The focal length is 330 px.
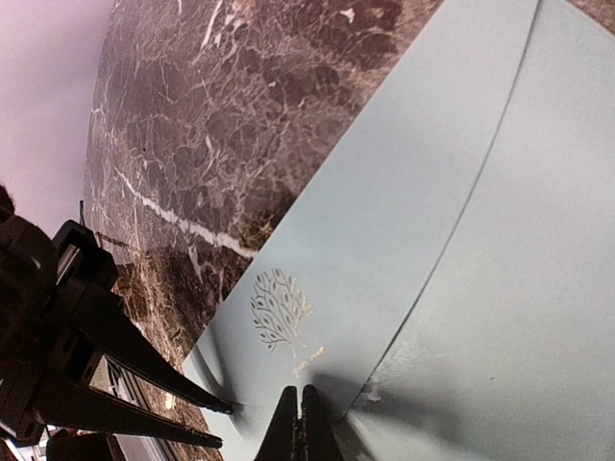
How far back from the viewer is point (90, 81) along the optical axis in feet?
1.397

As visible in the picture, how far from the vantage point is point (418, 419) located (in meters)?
0.067

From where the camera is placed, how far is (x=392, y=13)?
68mm

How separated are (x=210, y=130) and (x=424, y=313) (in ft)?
0.364

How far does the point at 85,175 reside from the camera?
476 millimetres

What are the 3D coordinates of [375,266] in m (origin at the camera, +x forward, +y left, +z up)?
(0.076, -0.018, -0.008)

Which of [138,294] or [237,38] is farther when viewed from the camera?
[138,294]

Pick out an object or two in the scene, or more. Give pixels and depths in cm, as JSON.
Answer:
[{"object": "envelope", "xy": [433, 240], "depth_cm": 6.5}, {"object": "gold tree emblem", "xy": [279, 311], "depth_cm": 10.1}]

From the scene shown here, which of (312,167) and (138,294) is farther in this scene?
(138,294)

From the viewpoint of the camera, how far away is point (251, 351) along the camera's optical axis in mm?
115

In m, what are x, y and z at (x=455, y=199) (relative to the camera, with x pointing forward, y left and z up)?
(0.061, -0.032, 0.006)

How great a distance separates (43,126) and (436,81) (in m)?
0.598

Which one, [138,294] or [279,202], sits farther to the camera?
[138,294]

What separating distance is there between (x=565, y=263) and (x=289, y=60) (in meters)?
0.093

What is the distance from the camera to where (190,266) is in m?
0.155

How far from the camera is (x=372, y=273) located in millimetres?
77

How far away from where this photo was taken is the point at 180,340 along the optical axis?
0.176 metres

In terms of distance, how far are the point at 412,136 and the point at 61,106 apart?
0.576m
